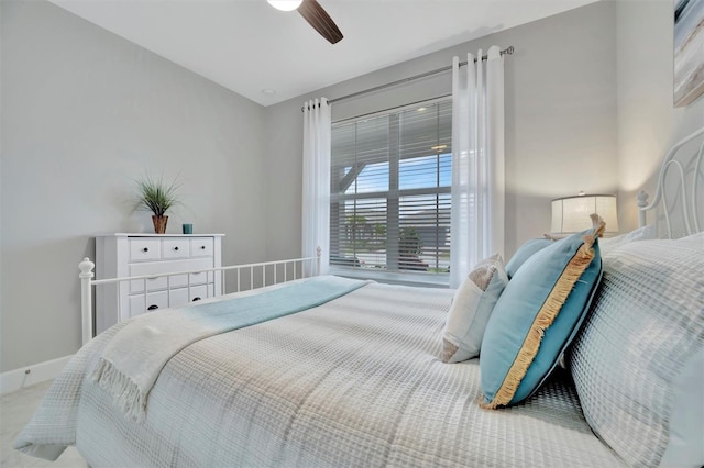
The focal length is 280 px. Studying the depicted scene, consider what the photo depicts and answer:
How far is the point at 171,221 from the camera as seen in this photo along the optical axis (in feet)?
8.70

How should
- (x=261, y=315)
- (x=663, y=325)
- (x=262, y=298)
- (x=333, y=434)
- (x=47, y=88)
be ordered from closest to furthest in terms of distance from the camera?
(x=663, y=325) → (x=333, y=434) → (x=261, y=315) → (x=262, y=298) → (x=47, y=88)

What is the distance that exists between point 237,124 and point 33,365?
2.67m

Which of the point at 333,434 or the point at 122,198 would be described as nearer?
the point at 333,434

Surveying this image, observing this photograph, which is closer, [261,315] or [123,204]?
[261,315]

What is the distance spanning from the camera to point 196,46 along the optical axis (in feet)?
8.04

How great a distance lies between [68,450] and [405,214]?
8.70 feet

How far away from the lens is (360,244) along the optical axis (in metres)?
3.02

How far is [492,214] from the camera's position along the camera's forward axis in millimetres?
2215

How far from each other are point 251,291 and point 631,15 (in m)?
2.85

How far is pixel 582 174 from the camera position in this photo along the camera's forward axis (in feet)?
6.67

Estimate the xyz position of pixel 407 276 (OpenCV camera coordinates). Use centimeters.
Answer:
(54, 41, 273)

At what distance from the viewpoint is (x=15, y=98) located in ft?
6.10

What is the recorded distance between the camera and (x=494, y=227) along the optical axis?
2207mm

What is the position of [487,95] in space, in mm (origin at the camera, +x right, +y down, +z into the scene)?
(1071, -1097, 2227)

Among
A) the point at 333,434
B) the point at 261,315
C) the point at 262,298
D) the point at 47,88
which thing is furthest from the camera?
the point at 47,88

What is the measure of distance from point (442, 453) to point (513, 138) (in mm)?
2392

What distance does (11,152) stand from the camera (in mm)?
1830

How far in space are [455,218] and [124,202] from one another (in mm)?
2750

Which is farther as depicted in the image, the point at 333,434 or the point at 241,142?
the point at 241,142

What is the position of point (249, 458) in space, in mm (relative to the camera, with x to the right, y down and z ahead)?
(-227, 497, 624)

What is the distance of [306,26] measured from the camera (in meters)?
2.18

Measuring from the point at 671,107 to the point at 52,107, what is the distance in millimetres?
3719
